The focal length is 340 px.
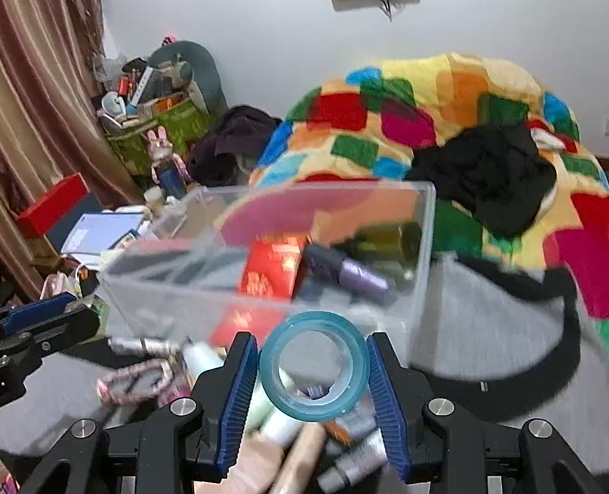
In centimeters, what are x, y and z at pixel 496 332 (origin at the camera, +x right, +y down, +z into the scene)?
(14.2, 6.2, 21.7)

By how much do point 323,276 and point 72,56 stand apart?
2185 millimetres

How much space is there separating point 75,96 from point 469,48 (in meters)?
2.106

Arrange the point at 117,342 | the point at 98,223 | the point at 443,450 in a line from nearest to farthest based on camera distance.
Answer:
1. the point at 443,450
2. the point at 117,342
3. the point at 98,223

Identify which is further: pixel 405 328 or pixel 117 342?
pixel 117 342

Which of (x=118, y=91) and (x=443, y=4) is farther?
(x=118, y=91)

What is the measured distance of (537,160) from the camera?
54.1cm

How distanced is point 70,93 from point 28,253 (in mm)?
920

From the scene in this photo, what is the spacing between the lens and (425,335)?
9.24 inches

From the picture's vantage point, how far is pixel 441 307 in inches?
9.89

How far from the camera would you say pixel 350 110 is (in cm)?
78.7

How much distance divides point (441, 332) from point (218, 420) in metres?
0.204

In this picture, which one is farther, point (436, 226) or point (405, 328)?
point (436, 226)

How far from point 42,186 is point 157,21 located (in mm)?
1177

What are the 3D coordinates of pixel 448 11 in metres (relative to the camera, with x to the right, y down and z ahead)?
(0.656, -1.095, 1.190)

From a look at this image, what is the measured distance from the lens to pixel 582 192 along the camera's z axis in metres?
0.468

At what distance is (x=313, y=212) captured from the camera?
326 mm

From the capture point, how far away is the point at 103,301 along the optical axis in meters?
0.182

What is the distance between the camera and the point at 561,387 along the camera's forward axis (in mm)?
162

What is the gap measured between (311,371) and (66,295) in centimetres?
17.5

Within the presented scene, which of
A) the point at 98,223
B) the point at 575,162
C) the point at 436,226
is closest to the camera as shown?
the point at 436,226

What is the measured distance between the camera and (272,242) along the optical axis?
1.078 feet

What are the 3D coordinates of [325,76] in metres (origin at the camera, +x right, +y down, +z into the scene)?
(0.107, -0.889, 1.615)
